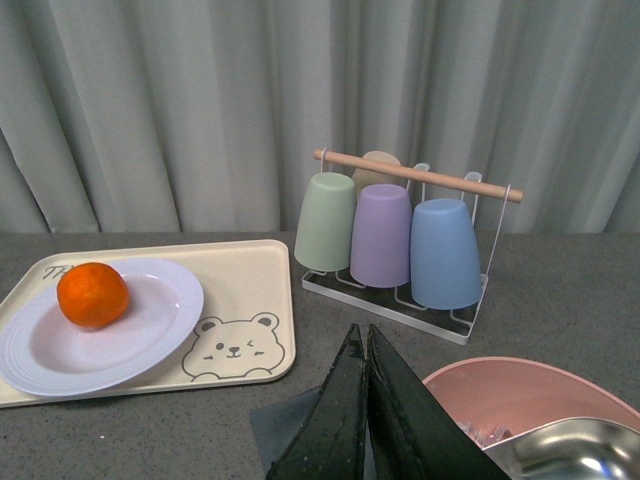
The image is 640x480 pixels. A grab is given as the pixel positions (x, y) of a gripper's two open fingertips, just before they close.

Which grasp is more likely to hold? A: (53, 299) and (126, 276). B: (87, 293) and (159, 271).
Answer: A

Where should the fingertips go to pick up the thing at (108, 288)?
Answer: [[54, 302], [131, 282]]

